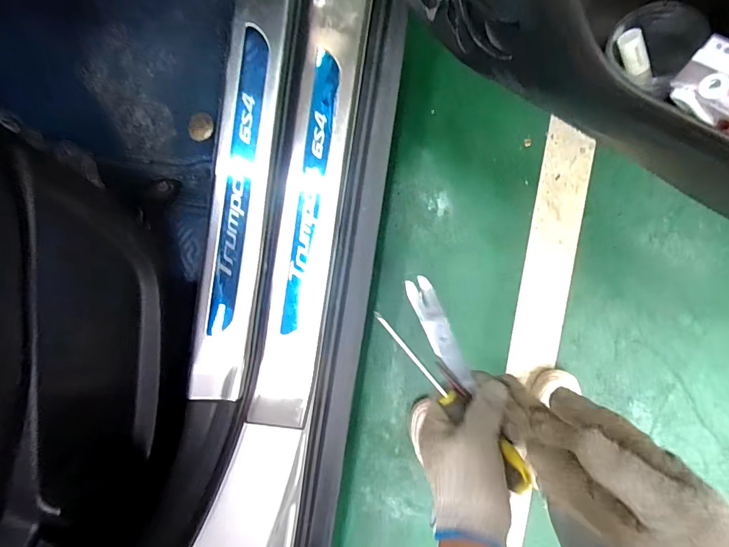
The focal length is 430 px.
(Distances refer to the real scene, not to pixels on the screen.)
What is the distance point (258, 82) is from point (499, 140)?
577mm

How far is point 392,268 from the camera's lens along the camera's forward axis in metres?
0.957

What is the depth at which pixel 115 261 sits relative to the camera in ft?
1.592

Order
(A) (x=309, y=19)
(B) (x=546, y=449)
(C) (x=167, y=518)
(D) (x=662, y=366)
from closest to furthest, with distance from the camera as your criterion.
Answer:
(B) (x=546, y=449) < (C) (x=167, y=518) < (A) (x=309, y=19) < (D) (x=662, y=366)

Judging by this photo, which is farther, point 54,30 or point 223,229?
point 54,30

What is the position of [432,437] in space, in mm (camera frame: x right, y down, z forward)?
(59, 143, 375)

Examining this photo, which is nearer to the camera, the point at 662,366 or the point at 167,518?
the point at 167,518

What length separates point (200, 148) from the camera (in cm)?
63.6

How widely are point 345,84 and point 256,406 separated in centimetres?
44.7

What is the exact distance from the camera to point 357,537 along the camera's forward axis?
1032mm

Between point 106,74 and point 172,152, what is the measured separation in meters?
0.146

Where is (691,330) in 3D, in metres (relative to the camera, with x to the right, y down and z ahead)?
(0.682, 0.120, 0.901)

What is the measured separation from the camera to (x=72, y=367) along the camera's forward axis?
44.6 centimetres

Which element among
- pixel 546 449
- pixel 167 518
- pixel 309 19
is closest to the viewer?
pixel 546 449

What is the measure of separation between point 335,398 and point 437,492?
351 mm

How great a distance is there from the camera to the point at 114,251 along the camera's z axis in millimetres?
478

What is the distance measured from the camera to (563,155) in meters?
0.906

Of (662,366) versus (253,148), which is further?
(662,366)

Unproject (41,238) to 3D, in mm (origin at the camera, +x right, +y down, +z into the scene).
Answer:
(-295, -32, 394)

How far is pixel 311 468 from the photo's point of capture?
68.1 centimetres

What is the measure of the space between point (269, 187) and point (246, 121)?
0.275 feet

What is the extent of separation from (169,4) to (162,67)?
8.6cm

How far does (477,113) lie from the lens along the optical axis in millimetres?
913
